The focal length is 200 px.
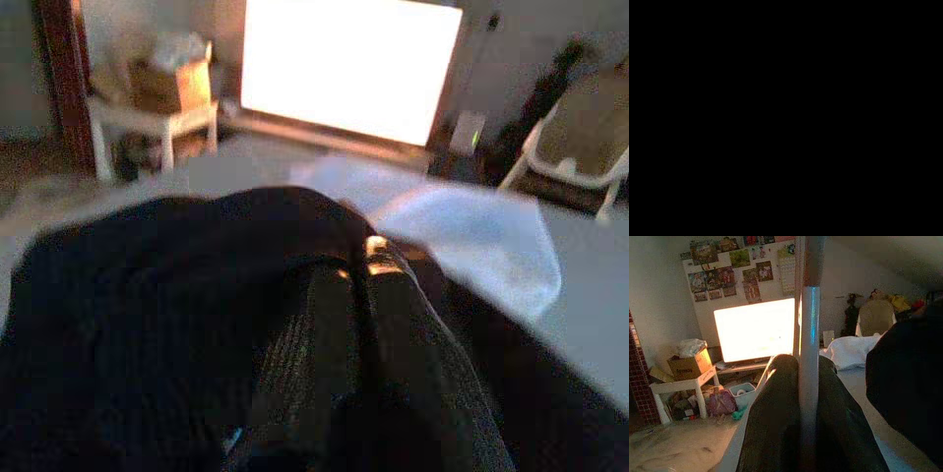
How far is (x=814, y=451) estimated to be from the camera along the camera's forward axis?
63mm

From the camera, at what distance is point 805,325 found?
0.069m

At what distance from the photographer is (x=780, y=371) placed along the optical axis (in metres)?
0.074

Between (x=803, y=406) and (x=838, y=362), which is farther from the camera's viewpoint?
(x=838, y=362)

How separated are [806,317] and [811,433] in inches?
1.53

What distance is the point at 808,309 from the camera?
0.070 metres

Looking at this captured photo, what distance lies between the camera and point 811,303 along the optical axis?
0.230 feet

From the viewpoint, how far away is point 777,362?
8.1 cm

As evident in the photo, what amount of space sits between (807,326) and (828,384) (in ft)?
0.070

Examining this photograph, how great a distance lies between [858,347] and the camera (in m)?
0.474

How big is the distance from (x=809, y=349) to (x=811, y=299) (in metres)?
0.018

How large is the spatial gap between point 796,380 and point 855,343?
449 millimetres

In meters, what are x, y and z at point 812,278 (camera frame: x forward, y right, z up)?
(0.070, 0.009, 0.027)

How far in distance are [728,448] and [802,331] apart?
0.203 m

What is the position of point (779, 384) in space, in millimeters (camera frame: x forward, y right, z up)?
(68, -3, -11)

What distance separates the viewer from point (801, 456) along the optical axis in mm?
63

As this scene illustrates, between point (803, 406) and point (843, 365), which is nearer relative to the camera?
point (803, 406)

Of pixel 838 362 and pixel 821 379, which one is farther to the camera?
pixel 838 362

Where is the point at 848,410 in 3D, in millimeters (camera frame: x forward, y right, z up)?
(61, 19, -17)

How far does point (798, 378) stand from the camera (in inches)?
2.72
